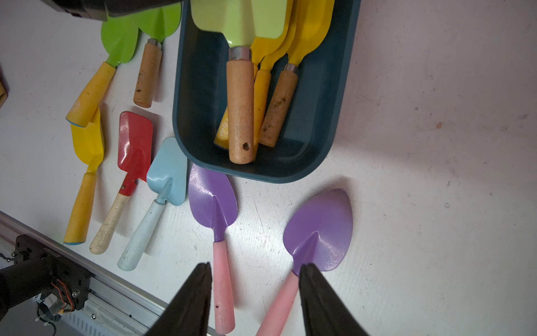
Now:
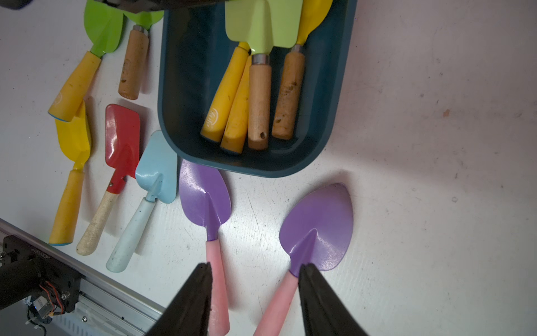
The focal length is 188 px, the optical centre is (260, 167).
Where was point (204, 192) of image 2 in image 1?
[212, 196]
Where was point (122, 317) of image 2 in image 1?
[130, 315]
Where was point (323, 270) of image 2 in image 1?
[324, 271]
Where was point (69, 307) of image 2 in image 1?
[79, 304]
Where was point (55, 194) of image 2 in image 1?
[68, 195]
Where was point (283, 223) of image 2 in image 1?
[286, 225]
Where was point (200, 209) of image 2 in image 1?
[208, 211]
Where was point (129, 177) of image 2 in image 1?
[140, 180]
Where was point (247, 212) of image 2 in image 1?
[252, 215]
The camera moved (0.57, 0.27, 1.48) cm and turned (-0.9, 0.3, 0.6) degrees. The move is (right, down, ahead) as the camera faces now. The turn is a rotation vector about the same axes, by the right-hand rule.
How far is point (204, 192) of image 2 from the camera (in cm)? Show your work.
Match in image 1: (212, 196)
Lens distortion: small
With the camera's turn undone = (212, 196) rotated by (0.9, -0.3, -0.6) degrees = (211, 194)
Disparity in x = 211 - 204 = 7 px, too small to triangulate
Estimated depth ≈ 24.9 cm
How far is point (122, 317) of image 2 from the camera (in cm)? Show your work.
Match in image 1: (130, 315)
Lens distortion: small, but non-square pixels can throw off triangulation
Estimated depth ≈ 31.0 cm
